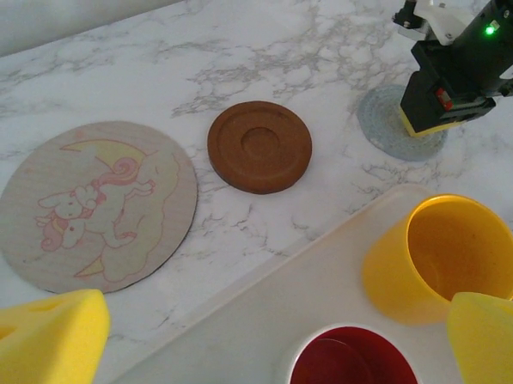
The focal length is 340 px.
I need to move sideways to line up with the card coaster located at (99, 206), and the move is 168 millimeters to the left.
Ignoring sideways offset, the brown coaster located at (259, 146) is ahead of the fingertips along the gripper's pointing direction by 267 millimeters.
The arm's lateral step to align the jaws with the brown coaster located at (259, 146) is 20 millimeters to the left.
Distance from the fingertips to the yellow cup located at (447, 258): 244 millimeters.
Along where the gripper points, the separation between its tips and the card coaster located at (99, 206) is 200 millimeters.
